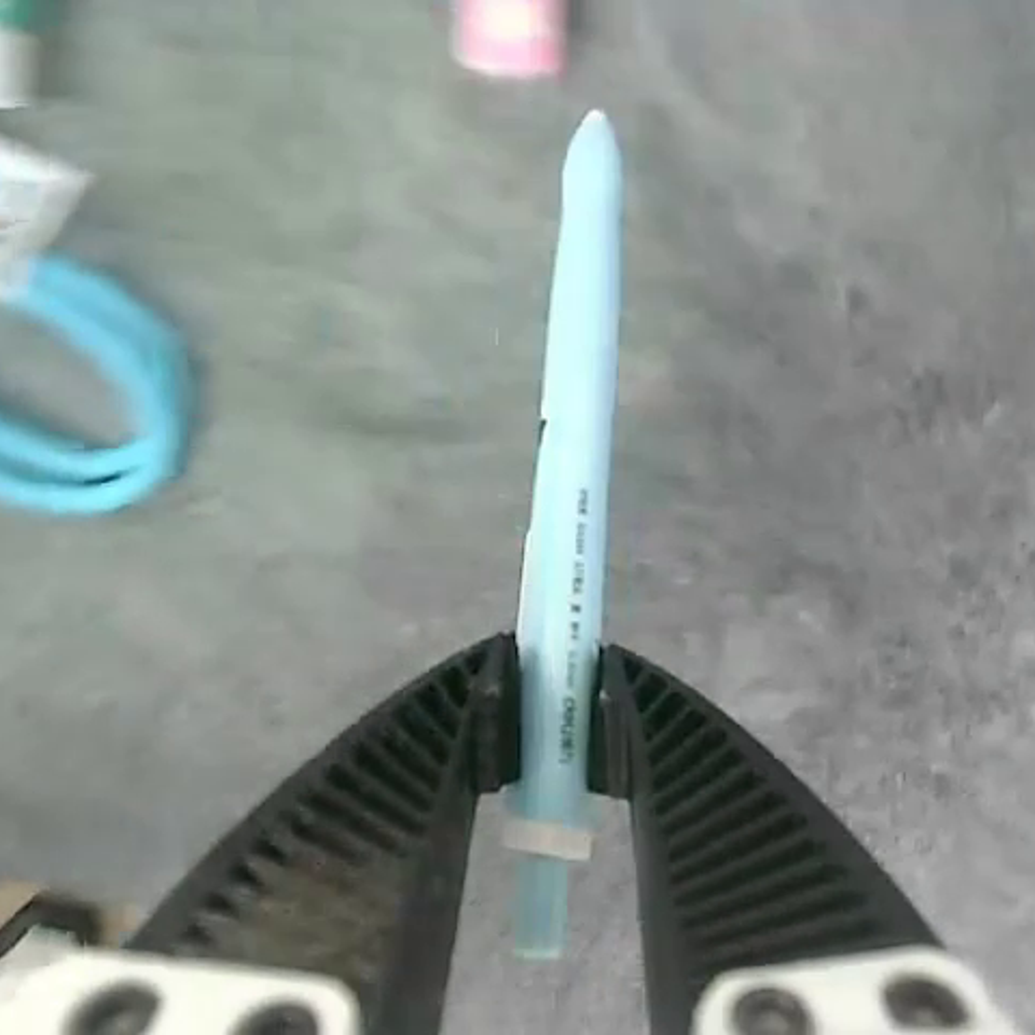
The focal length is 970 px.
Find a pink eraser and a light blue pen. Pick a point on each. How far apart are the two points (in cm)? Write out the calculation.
Pink eraser: pixel (503, 37), depth ≈ 20.1 cm
Light blue pen: pixel (542, 893), depth ≈ 13.6 cm
Gap in the image plane ≈ 15.2 cm
Depth gap = 20.1 − 13.6 = 6.5 cm
Distance = √(gap in the image plane² + depth gap²) = √(15.2² + 6.5²) = 16.5 cm
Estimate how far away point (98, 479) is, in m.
0.205
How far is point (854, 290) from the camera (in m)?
0.226
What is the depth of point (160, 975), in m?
0.073
